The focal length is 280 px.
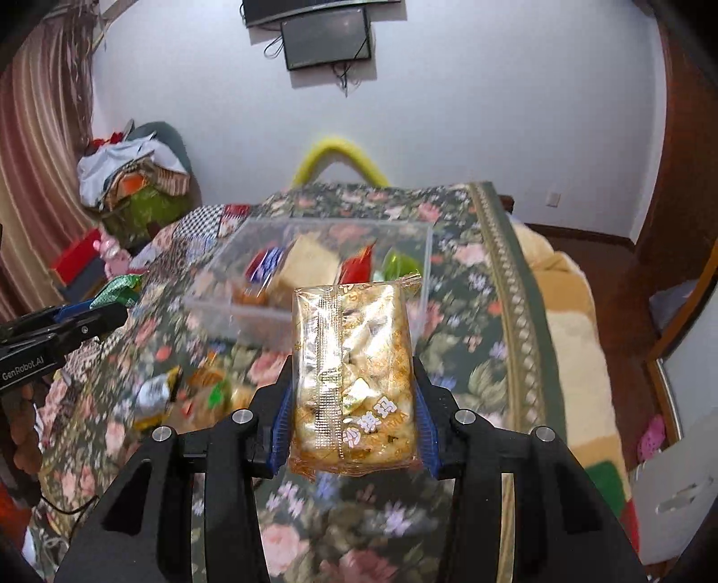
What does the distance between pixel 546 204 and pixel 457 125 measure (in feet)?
2.359

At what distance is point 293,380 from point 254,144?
154.1cm

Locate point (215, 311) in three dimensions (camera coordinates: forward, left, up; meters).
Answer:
(0.262, 0.139, -0.014)

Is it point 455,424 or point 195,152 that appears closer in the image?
point 455,424

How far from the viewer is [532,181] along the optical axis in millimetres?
1195

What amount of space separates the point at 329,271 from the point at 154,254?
3.167 ft

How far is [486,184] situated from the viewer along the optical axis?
539 mm

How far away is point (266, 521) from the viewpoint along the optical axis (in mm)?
160

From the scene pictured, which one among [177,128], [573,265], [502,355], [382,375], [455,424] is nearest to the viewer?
[455,424]

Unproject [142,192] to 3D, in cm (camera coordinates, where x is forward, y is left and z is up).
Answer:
(110.1, 111.6, 56.6)

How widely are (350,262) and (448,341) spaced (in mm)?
133

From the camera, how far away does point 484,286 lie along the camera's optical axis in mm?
321

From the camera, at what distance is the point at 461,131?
1104 millimetres

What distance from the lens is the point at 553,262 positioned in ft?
1.040

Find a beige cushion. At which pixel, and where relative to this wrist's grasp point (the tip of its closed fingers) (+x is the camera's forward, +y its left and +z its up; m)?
[570, 314], offset (0.134, -0.270, 0.017)

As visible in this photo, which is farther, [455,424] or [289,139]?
[289,139]

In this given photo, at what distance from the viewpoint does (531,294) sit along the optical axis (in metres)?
0.289

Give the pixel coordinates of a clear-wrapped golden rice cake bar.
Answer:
(354,376)

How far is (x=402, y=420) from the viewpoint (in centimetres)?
9.0
